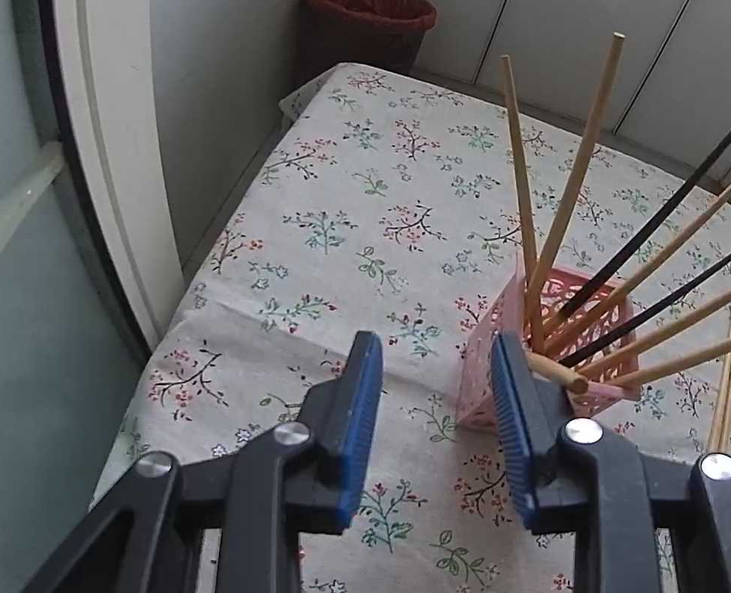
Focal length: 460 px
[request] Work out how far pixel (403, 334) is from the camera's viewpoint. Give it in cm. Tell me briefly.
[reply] I'd say 31.6 centimetres.
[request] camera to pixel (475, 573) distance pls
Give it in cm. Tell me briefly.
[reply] It's roughly 22.9 centimetres from the lens.
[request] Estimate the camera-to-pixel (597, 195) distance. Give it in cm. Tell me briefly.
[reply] 44.8 centimetres.
